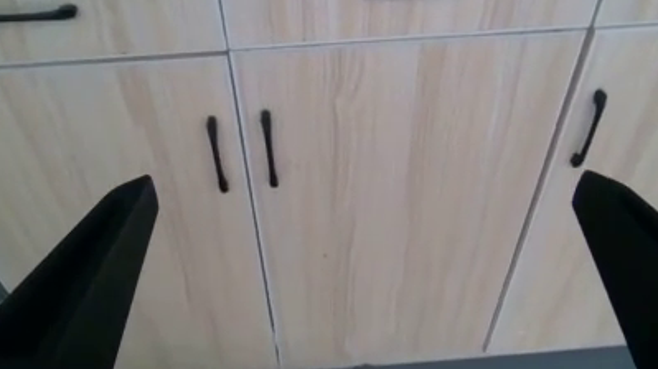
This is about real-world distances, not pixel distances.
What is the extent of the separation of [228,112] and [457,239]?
17.49 inches

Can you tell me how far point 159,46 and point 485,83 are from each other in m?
0.38

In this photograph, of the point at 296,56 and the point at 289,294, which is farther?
the point at 289,294

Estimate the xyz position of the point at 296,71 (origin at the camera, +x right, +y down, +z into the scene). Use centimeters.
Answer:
(-3.7, -12.6, 61.5)

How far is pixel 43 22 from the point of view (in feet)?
1.79

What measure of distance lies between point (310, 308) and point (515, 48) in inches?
23.10

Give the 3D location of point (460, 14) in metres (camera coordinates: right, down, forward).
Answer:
(0.142, -0.182, 0.588)

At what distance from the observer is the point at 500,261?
945 millimetres

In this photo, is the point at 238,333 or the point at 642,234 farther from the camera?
the point at 238,333

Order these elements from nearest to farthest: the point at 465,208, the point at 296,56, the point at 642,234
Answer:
the point at 642,234
the point at 296,56
the point at 465,208

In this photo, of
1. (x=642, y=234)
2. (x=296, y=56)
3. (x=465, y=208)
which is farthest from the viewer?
(x=465, y=208)

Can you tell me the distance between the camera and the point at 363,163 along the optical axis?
28.87 inches

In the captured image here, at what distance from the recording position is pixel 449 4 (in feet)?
1.90

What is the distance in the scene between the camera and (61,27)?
55.2 centimetres

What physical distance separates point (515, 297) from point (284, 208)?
52.7 cm

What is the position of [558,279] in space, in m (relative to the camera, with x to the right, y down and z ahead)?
(0.429, 0.178, 0.996)

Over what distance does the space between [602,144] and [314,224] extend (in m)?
0.43

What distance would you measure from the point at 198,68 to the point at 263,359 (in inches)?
28.89

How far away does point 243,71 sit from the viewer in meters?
0.61

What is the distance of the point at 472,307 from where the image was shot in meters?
1.05

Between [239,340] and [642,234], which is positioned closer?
[642,234]

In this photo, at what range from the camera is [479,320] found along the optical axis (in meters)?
1.10

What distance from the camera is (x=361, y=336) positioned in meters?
1.10
